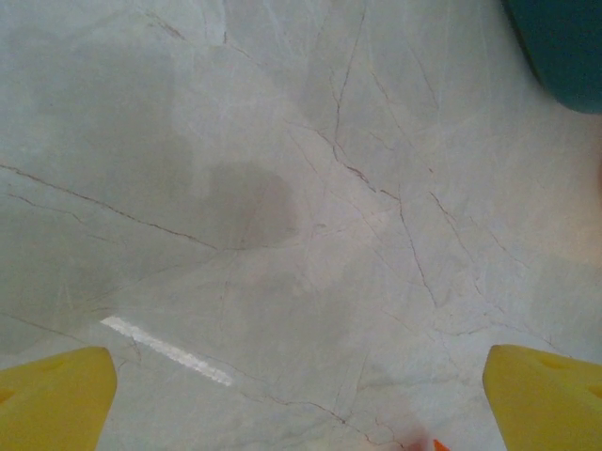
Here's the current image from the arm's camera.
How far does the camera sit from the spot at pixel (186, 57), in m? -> 0.096m
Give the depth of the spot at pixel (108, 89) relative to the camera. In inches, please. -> 3.6in
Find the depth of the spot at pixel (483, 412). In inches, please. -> 8.5in
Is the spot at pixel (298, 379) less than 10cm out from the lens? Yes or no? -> No
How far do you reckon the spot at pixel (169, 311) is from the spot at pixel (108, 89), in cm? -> 6.5cm
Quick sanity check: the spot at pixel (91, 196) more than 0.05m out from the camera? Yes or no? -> Yes
